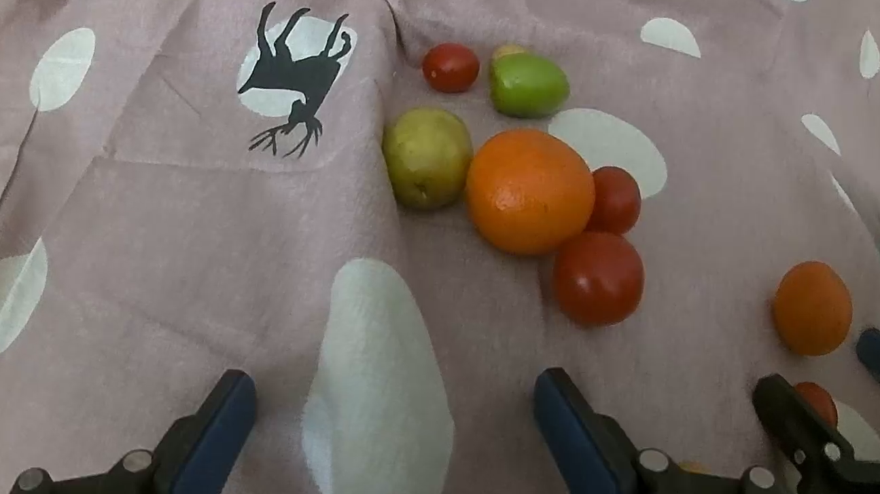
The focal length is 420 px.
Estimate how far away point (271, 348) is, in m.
0.121
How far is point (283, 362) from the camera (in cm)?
11.9
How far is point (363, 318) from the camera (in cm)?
9.7
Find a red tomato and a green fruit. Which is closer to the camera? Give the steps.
Red tomato: at (598, 268), depth ~ 11.2 cm
Green fruit: at (428, 146), depth ~ 13.6 cm
Compare the depths: 11.2 < 13.6
Closer: red tomato
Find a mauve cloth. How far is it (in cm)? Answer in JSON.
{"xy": [186, 253], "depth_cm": 14.1}
